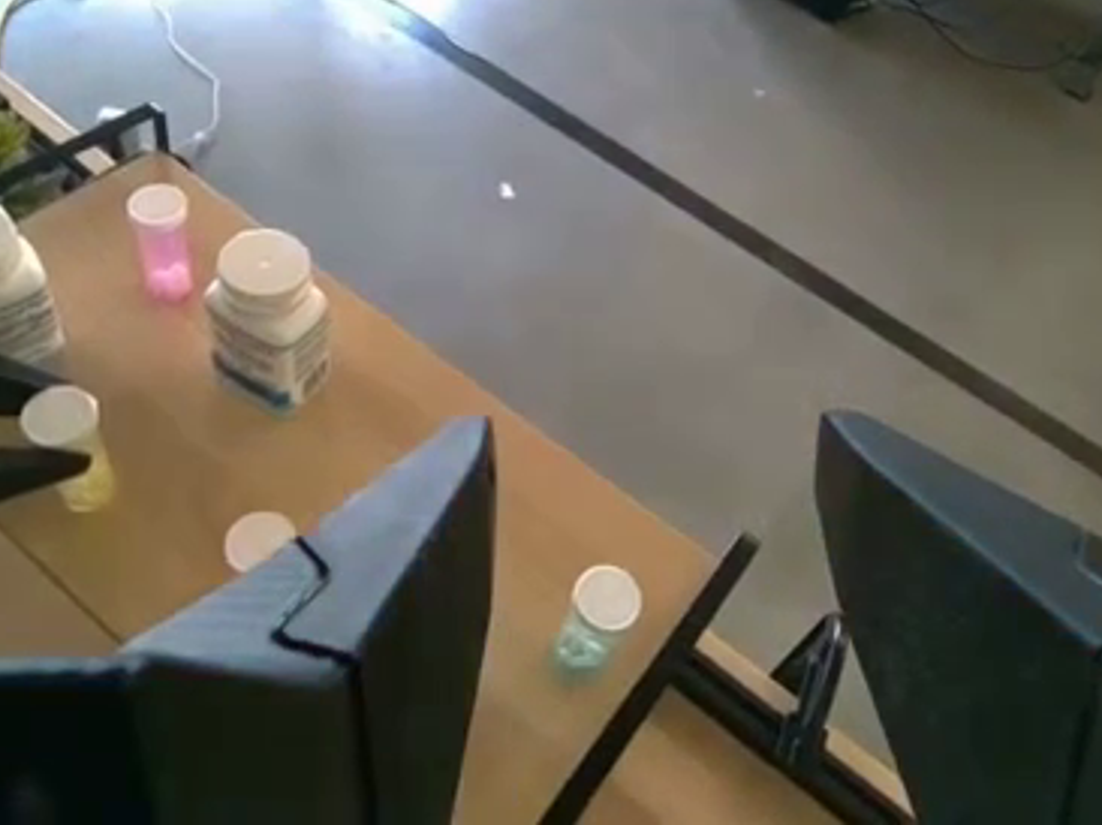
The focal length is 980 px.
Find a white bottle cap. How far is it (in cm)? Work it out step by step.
Position in the image: (263, 257)
Edges: (218, 266), (308, 266)
Size in pixels = 308 − 218 = 90 px
True size ≈ 3.8 cm
Distance = focal length × true size / size in pixels = 980 × 3.8 / 90 = 41.4 cm
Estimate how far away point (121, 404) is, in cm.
45.6
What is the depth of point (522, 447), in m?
0.487
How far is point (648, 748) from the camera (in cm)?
54.8
